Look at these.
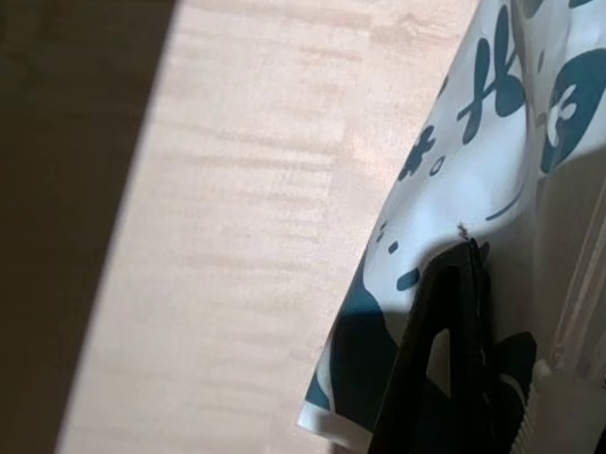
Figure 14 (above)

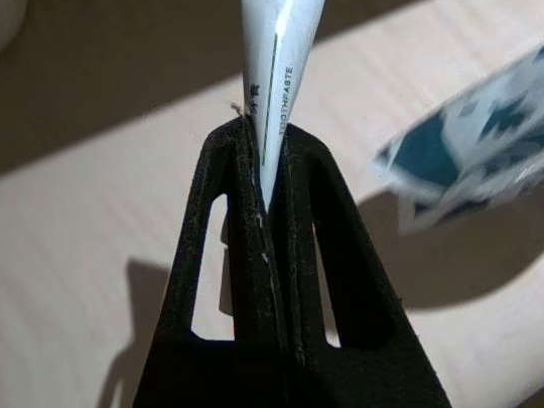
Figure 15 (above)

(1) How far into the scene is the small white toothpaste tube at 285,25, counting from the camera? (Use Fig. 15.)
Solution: Around 0.111 m
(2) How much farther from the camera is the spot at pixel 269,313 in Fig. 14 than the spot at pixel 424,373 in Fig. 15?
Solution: 0.200 m
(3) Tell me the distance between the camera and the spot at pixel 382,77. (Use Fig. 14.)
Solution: Around 0.289 m
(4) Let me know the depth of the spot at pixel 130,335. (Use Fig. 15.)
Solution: Around 0.282 m
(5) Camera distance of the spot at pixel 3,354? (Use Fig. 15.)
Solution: Around 0.267 m
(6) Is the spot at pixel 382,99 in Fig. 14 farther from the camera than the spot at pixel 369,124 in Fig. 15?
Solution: Nope
